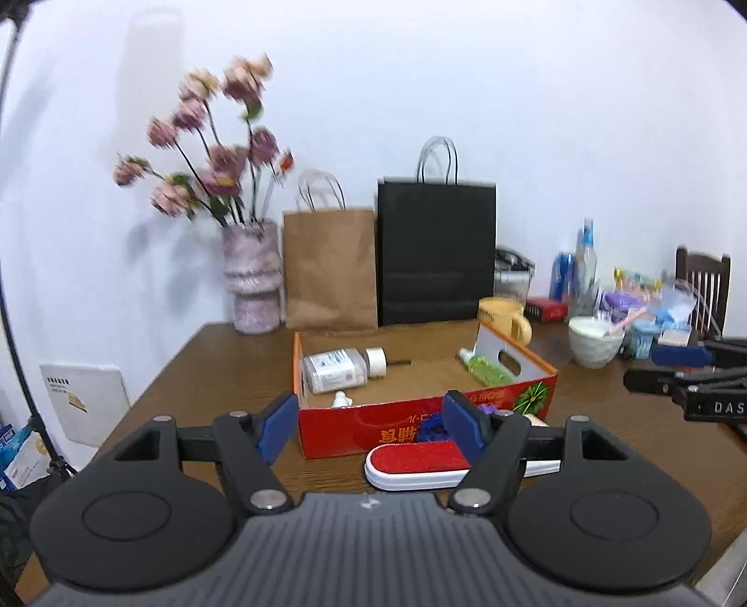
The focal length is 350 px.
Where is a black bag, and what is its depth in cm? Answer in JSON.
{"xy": [437, 255], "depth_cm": 72.6}
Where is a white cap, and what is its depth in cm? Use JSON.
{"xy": [376, 363], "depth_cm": 53.2}
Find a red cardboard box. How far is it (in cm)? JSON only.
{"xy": [342, 431], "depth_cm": 35.7}
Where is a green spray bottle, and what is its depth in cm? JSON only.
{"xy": [486, 369], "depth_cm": 52.9}
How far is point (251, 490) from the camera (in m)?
0.06
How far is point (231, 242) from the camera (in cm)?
66.8
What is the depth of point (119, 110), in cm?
63.1
